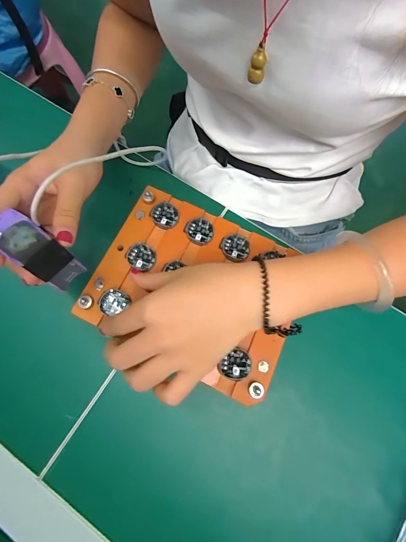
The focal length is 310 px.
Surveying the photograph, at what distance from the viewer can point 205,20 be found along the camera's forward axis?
0.185 meters

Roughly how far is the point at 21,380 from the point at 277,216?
32.2cm

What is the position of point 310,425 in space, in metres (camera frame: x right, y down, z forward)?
(0.095, 0.132, 0.296)

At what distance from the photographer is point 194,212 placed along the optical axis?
321mm

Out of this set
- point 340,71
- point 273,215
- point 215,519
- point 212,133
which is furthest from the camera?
point 273,215

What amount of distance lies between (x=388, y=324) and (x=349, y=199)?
0.501ft

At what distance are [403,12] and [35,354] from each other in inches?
14.91

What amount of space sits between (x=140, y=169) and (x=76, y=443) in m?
0.271

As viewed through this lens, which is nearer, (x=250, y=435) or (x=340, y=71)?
(x=340, y=71)

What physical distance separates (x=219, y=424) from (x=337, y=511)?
0.109 meters

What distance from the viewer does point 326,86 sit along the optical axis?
18.1 cm

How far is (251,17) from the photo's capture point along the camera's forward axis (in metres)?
0.169

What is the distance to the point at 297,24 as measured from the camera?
165 mm

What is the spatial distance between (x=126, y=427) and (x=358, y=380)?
217mm

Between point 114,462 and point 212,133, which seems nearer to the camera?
point 114,462

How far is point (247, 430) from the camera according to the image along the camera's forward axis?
0.986 feet

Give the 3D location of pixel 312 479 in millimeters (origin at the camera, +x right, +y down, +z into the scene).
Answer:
(90, 168, 282)

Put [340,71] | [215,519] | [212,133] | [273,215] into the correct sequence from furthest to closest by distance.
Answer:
[273,215]
[212,133]
[215,519]
[340,71]

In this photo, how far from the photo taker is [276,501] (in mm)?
280

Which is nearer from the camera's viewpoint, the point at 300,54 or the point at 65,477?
the point at 300,54

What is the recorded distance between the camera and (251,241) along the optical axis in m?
0.316

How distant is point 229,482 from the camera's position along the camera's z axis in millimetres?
289

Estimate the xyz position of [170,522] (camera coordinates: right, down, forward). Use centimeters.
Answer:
(-2.7, 20.1, 28.4)
